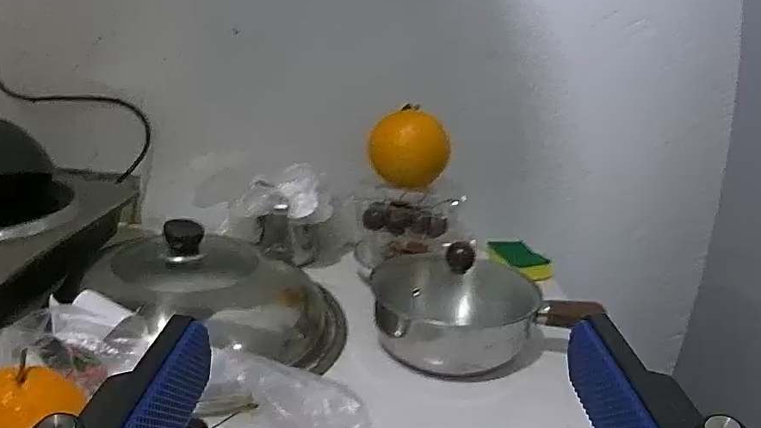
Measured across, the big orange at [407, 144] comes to 91 millimeters.
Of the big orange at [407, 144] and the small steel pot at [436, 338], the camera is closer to the small steel pot.
